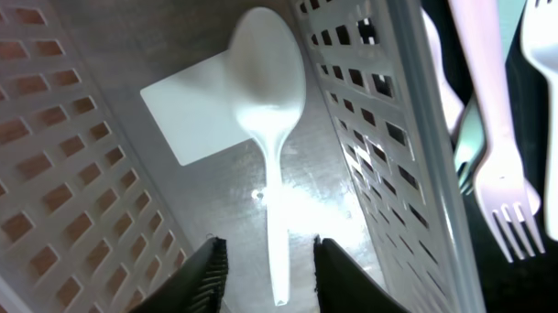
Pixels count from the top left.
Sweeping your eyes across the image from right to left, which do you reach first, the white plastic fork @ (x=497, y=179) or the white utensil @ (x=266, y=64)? the white plastic fork
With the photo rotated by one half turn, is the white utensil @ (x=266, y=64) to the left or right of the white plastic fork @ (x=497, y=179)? right
